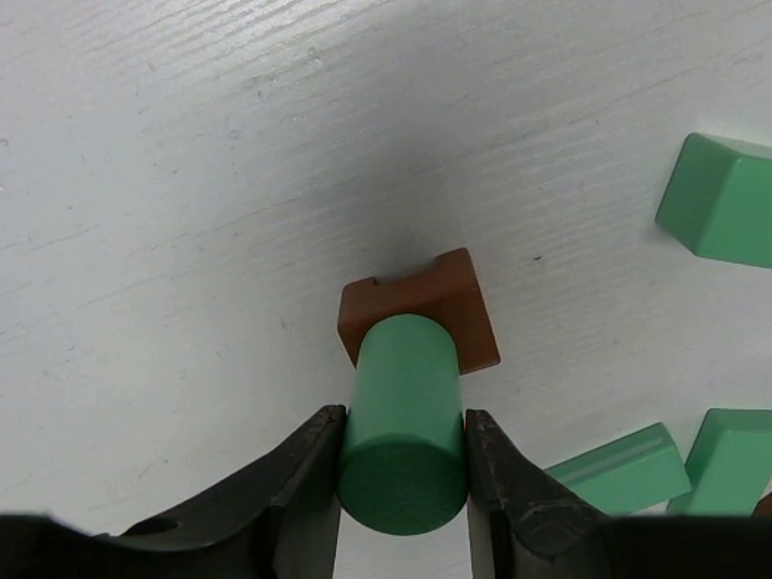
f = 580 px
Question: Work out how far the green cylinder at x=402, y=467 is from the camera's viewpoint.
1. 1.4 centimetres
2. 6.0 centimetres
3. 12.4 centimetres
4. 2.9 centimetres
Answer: 3. 12.4 centimetres

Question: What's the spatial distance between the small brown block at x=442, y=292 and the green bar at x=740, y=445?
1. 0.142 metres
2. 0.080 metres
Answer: 1. 0.142 metres

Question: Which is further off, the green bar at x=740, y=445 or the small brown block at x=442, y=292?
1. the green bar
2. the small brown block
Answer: 1. the green bar

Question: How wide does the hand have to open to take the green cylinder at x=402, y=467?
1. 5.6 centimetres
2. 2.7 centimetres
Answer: 2. 2.7 centimetres

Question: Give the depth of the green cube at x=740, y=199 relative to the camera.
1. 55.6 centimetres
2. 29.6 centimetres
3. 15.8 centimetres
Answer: 3. 15.8 centimetres

